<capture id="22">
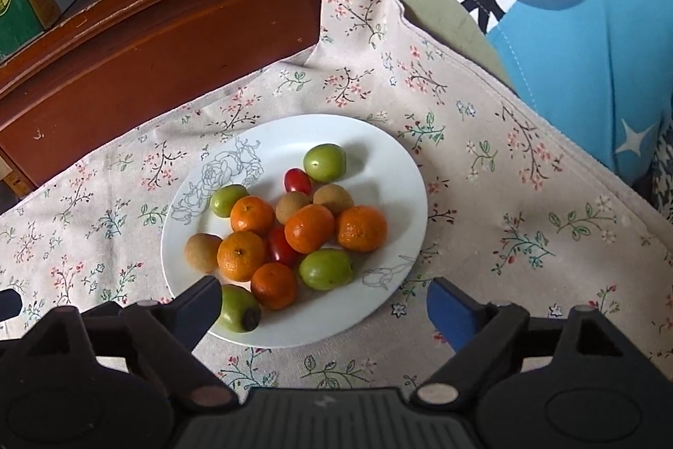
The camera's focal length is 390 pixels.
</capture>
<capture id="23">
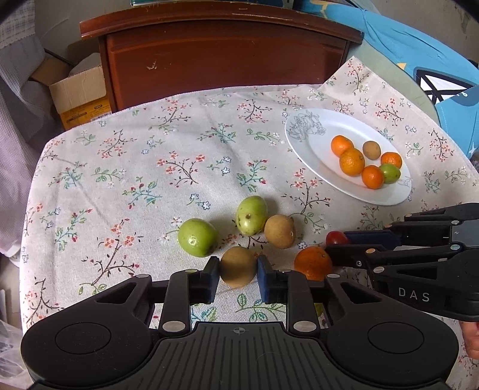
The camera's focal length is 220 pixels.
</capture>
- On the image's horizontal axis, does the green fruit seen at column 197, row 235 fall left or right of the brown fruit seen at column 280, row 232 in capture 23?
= left
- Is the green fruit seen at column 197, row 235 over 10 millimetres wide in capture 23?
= Yes
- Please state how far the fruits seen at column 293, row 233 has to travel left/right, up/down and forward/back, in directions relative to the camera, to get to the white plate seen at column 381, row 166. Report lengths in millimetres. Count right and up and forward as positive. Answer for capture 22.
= +64, +47, +51
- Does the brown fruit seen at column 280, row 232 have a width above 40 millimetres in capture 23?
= No
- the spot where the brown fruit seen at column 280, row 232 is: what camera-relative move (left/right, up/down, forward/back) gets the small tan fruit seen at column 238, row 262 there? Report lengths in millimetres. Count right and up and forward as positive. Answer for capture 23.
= +34, +15, +38
